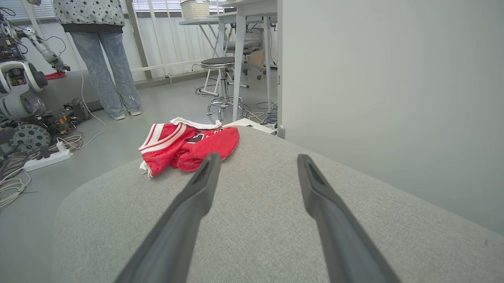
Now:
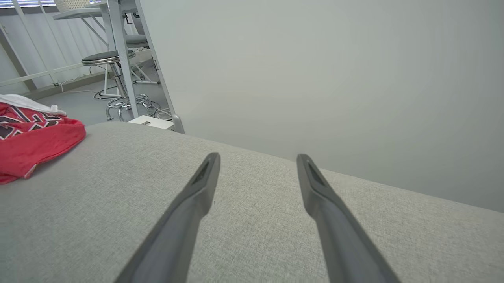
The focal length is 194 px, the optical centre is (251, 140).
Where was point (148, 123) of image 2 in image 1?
[251, 126]
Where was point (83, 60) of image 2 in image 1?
[202, 63]
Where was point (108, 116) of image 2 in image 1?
[208, 112]
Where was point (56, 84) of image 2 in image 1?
[166, 76]
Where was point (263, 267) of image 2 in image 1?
out of view
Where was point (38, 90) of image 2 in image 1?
[153, 80]
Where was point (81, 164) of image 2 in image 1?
[245, 166]
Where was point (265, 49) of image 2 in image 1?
[419, 86]
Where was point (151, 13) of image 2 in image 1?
[291, 36]
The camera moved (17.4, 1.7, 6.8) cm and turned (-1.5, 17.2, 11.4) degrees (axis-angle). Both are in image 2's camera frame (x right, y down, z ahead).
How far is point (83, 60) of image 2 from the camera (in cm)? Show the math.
Match in image 1: (202, 63)
Lens distortion: too large to triangulate
Depth by eye ~ 119.2 cm
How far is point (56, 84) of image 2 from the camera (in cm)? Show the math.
Match in image 1: (166, 76)
Lens distortion: too large to triangulate
Depth by eye ~ 232.3 cm
